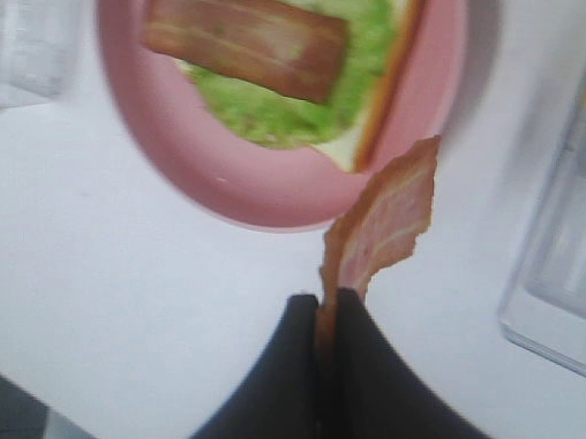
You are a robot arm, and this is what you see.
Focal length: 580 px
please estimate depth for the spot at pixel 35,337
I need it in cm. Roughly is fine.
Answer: Approximately 44 cm.
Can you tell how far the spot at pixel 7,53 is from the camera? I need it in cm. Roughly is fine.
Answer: Approximately 40 cm.
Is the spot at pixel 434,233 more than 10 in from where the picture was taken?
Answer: Yes.
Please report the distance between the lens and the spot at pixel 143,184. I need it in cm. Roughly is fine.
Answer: Approximately 37 cm.
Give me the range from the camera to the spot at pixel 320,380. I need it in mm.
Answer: Approximately 102 mm.
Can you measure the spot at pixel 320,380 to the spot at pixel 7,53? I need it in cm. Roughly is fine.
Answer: Approximately 38 cm.
